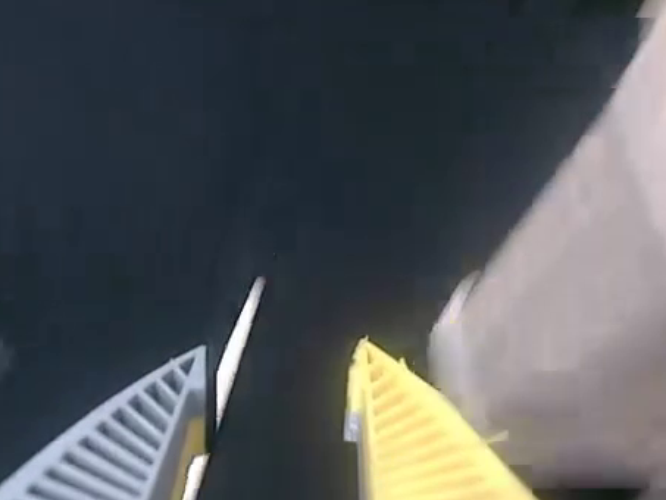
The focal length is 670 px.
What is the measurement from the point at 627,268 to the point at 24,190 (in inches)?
9.29

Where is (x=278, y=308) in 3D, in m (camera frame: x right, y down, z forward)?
(-0.022, 0.023, 0.263)

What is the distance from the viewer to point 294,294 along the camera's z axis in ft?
0.87

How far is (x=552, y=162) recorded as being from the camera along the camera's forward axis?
30.2 centimetres

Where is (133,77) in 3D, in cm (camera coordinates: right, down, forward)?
(-9.3, -8.1, 30.6)

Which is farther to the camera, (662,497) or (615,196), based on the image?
(662,497)

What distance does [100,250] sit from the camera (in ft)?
0.88

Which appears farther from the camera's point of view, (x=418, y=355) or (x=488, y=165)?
(x=488, y=165)

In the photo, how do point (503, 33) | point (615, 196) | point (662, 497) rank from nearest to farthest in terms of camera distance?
point (615, 196), point (662, 497), point (503, 33)

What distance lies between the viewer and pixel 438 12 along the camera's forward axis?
0.34 meters

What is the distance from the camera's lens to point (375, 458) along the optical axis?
101mm

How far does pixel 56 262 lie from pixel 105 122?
0.07 meters

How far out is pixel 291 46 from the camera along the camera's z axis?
0.32m

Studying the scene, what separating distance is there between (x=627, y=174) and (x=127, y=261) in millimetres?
191

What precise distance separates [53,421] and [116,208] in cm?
9.0

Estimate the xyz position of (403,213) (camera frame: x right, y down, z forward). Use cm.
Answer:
(3.0, -1.5, 28.6)

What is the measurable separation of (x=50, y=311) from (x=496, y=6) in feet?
0.84

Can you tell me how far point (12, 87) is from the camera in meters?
0.30

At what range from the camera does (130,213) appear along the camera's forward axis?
276mm

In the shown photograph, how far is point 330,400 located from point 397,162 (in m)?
0.11

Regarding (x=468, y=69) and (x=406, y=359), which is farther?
(x=468, y=69)

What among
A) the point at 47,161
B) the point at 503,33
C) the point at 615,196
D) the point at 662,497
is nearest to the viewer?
the point at 615,196

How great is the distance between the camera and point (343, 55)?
1.054ft
